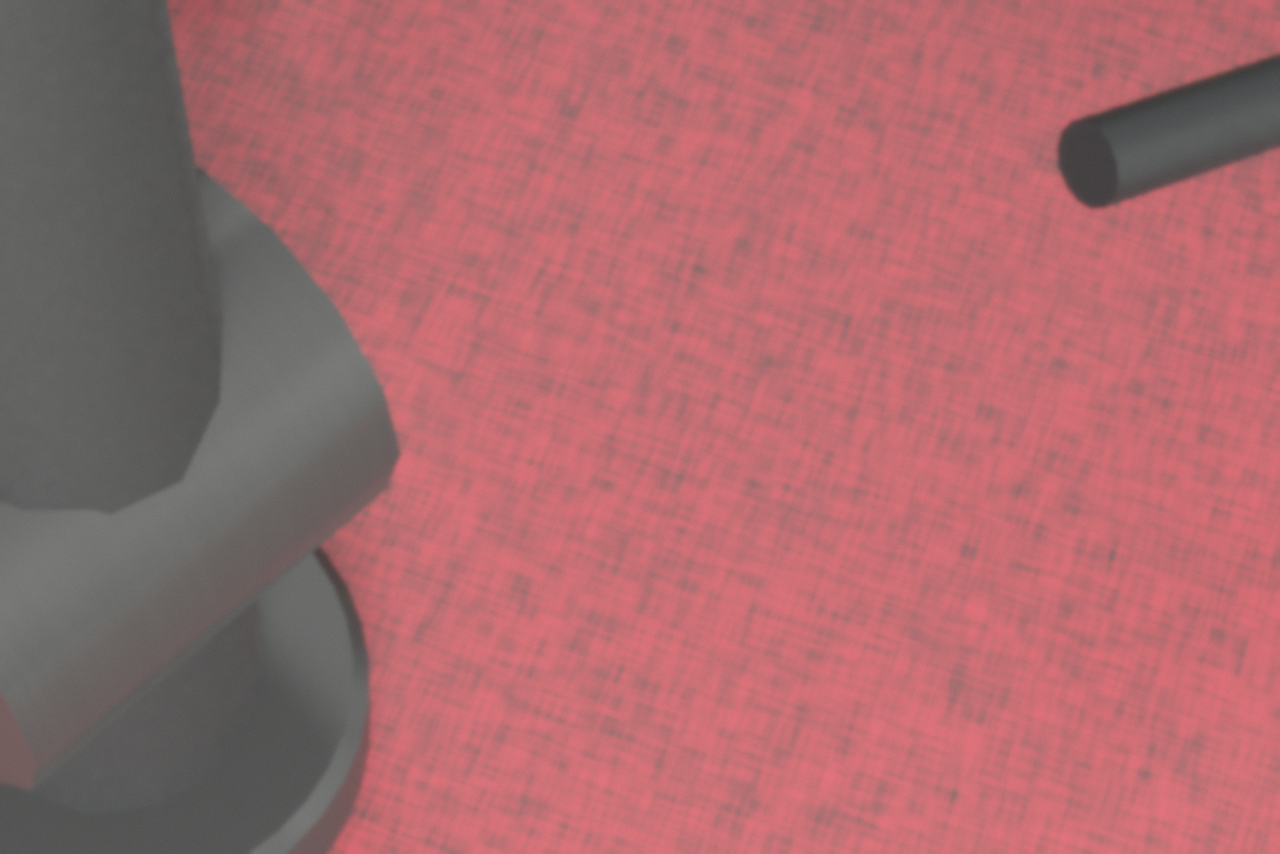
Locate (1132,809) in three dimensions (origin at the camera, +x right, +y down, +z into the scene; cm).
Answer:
(12.6, 9.8, 75.2)

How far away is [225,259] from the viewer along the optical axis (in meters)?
0.600

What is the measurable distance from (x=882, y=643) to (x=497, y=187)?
6.92 inches

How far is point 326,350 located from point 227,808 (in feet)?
0.473

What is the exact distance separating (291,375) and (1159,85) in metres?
0.365

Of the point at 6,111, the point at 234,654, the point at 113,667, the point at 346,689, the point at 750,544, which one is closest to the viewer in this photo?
the point at 6,111

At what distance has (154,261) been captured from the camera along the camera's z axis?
1.762ft

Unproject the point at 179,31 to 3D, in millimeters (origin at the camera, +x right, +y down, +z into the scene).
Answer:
(-134, -116, 859)

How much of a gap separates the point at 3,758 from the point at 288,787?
0.346 ft

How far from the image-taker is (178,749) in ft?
2.231

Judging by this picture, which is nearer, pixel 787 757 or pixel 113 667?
pixel 113 667

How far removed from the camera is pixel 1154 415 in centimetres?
81.4

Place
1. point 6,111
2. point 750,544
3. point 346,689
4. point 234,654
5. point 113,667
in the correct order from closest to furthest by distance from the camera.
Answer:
point 6,111 → point 113,667 → point 234,654 → point 346,689 → point 750,544

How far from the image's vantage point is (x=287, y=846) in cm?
69.7

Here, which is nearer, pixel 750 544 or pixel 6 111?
pixel 6 111

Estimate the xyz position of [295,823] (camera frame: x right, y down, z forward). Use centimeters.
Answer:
(-8.2, 9.4, 69.8)

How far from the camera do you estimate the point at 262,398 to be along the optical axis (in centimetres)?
59.8

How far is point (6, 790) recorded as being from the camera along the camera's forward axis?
696 millimetres

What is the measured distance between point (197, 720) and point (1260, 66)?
11.66 inches

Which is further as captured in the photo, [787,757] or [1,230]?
[787,757]

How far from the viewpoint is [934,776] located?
0.753 m

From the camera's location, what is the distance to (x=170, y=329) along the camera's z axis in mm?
556

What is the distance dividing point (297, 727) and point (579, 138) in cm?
21.9
